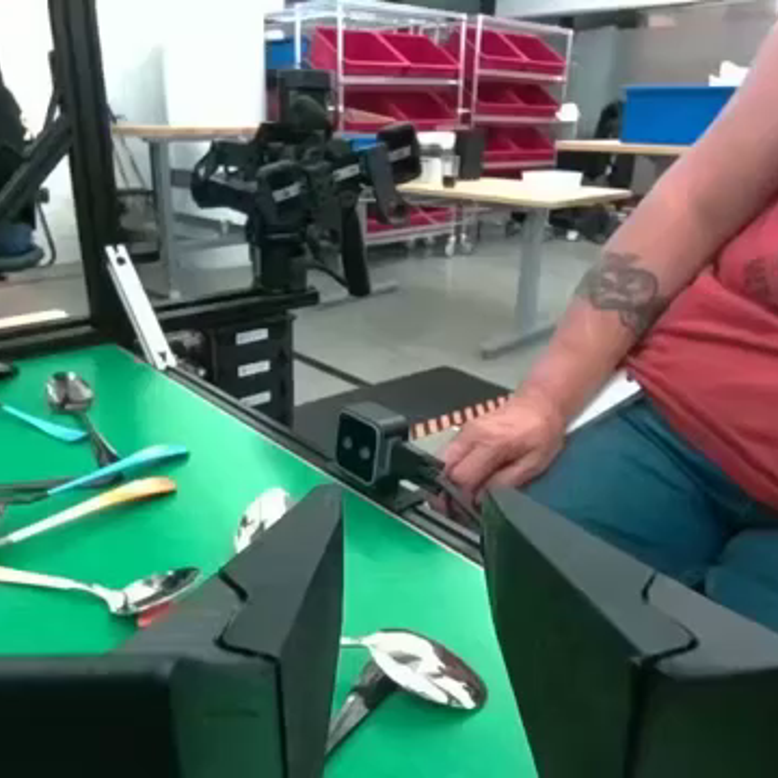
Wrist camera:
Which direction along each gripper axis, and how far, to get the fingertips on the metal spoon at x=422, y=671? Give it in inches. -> 0.8 to the right, 6.3 down and 5.9 forward
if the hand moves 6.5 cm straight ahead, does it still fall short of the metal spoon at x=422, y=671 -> yes
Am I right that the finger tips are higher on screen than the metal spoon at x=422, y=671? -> yes
